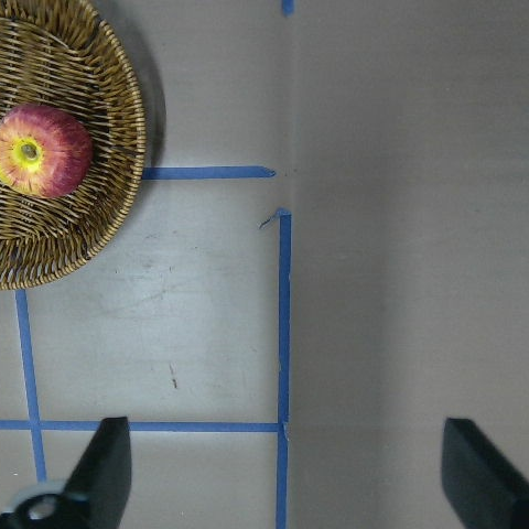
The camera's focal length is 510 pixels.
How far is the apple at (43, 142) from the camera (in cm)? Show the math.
True size ≈ 6.7 cm
Opposite edges: (19, 192), (60, 110)
Apparent size = √((60 - 19)² + (192 - 110)²) = 92 px
Depth = focal length × true size / apparent size = 510 × 6.7 / 92 = 37.1 cm
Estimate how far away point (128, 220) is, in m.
0.440
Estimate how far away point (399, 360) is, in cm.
46.1
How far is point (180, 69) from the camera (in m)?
0.409
